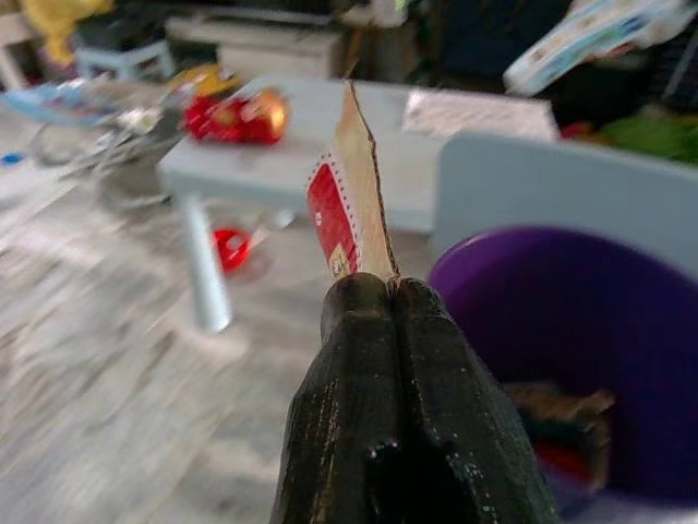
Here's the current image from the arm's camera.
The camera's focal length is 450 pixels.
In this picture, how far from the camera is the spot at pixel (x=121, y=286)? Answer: about 118.0 cm
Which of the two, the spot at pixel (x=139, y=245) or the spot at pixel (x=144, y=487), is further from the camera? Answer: the spot at pixel (x=139, y=245)
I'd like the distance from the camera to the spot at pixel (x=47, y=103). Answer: about 132.9 cm
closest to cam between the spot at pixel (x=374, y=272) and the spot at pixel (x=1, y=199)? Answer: the spot at pixel (x=374, y=272)
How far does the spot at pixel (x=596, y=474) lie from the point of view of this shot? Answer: about 46.0 cm
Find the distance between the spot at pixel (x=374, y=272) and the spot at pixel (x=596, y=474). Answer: about 47.0 cm
